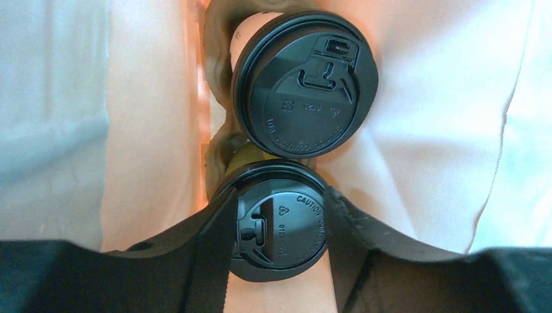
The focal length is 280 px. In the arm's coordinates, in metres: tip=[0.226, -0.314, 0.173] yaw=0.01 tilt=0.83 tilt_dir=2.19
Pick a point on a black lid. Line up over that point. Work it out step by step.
Black lid: at (280, 234)
Spot straight below the gripper: (280, 193)
Gap right in the image ≈ 0.002 m
Gap up in the image ≈ -0.023 m
Image right, in the arm's axes = (cos(yaw), sin(yaw)) = (cos(0.01), sin(0.01)) = (1.000, 0.010)
Image up, in the arm's axes = (-sin(yaw), cos(yaw)) = (-0.010, 1.000)
Move = gap right * image right + gap up * image up = 0.002 * (1.000, 0.010) + (-0.023) * (-0.010, 1.000) = (0.002, -0.023) m
Goal = tip + move = (0.226, -0.314) + (0.002, -0.023) = (0.228, -0.337) m
Distance to move = sqrt(0.002^2 + (-0.023)^2) = 0.023 m
Lined up before moving (within 0.02 m)? 0.023 >= 0.02, so no
